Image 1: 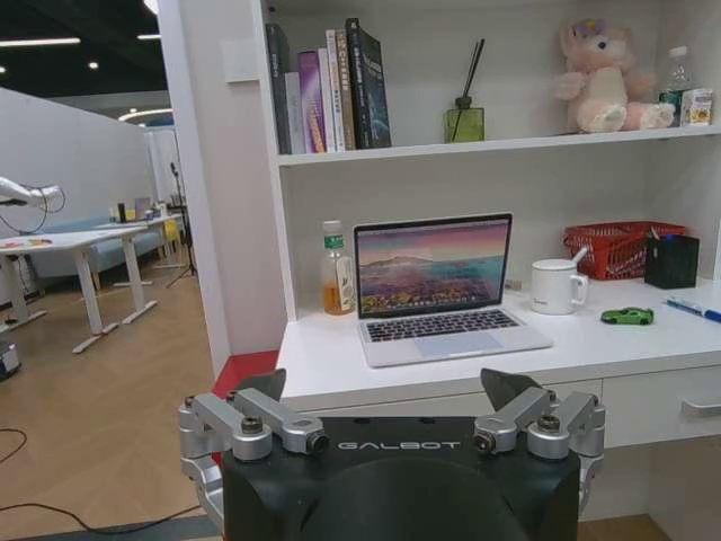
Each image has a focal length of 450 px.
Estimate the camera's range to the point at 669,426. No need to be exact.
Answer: 0.7 m
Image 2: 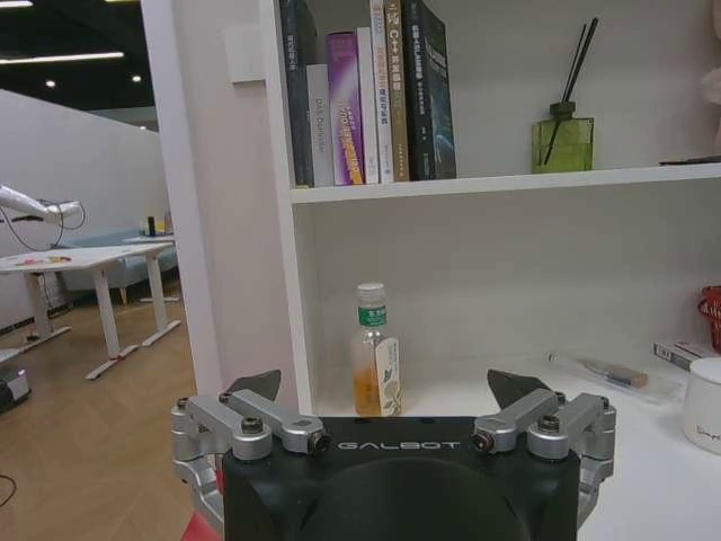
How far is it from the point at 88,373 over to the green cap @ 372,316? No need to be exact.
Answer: 3.0 m
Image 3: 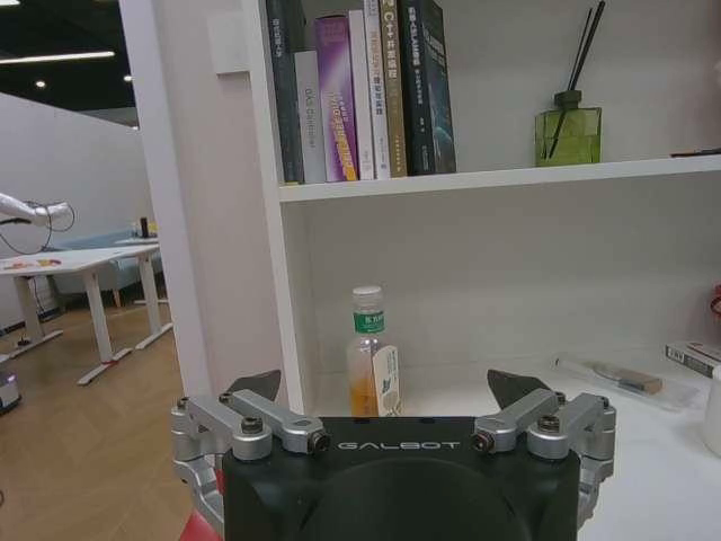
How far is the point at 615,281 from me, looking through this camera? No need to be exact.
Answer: 0.8 m
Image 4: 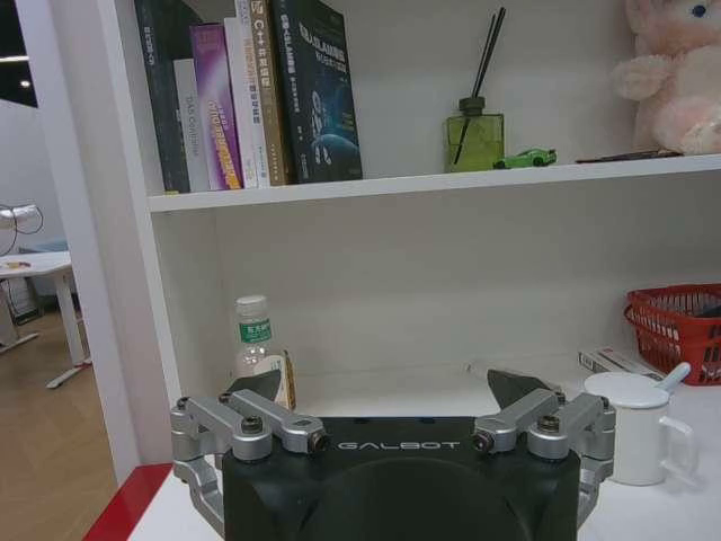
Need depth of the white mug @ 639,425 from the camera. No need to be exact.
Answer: 0.5 m
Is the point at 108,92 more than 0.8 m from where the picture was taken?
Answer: no
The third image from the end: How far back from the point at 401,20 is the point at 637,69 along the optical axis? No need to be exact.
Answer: 0.2 m
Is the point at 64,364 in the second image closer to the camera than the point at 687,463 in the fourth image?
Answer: no
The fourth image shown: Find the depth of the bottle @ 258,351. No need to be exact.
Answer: 0.6 m
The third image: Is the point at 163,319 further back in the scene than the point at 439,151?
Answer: yes
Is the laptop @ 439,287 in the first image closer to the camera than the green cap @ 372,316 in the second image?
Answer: no
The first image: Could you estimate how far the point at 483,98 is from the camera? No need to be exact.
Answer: 1.1 m
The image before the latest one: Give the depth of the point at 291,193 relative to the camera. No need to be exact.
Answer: 0.5 m
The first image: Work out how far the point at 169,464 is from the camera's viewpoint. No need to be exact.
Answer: 1.7 m
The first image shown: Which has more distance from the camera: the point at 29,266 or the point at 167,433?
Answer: the point at 29,266
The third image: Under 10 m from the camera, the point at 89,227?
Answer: yes
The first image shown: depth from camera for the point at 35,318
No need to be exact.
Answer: 3.9 m
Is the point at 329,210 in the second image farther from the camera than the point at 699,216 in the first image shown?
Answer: no
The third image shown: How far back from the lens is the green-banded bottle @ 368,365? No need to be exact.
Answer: 0.6 m
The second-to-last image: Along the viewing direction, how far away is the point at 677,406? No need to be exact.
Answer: 0.6 m
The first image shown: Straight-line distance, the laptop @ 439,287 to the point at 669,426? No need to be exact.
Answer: 0.4 m
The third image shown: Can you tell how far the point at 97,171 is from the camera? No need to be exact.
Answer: 5.0 m
